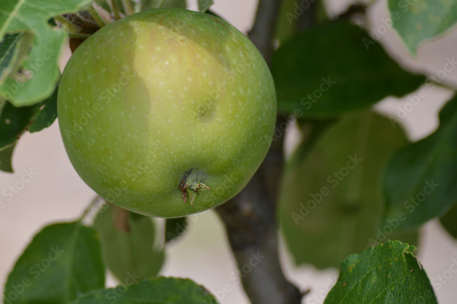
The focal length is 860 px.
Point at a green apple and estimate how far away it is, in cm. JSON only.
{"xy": [167, 112], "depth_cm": 26.4}
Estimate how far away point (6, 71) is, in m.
0.234
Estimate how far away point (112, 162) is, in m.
0.269
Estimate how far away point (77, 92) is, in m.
0.274
